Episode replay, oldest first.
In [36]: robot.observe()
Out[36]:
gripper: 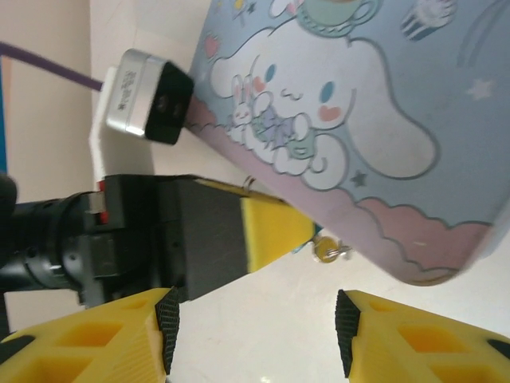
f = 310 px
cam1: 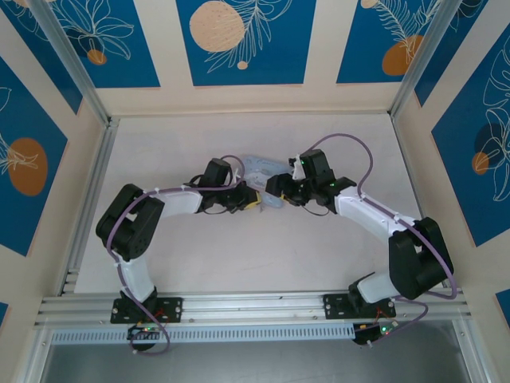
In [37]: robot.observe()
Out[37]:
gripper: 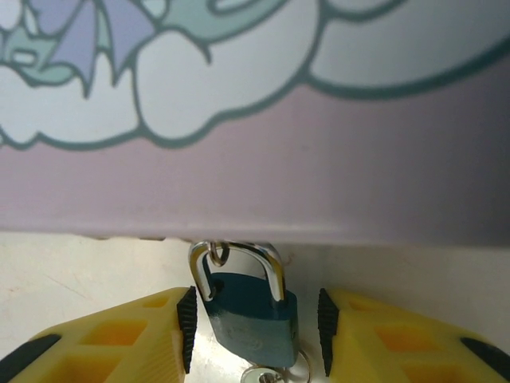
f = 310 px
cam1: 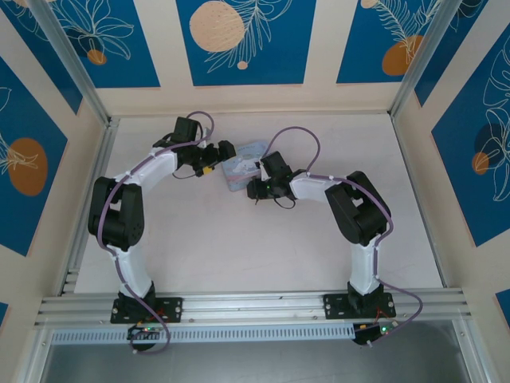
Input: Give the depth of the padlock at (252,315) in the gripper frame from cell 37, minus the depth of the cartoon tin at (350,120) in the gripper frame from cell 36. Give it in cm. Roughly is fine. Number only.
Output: -4
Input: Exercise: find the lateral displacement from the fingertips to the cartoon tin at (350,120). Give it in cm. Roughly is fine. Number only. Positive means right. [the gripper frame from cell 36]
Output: 3
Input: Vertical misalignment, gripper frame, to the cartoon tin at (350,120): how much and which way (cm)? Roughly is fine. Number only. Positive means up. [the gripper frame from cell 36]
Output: 5
